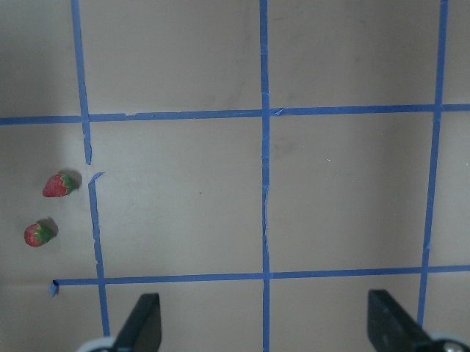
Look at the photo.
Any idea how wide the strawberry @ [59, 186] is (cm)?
3.7 centimeters.
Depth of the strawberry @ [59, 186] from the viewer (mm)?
449 millimeters.
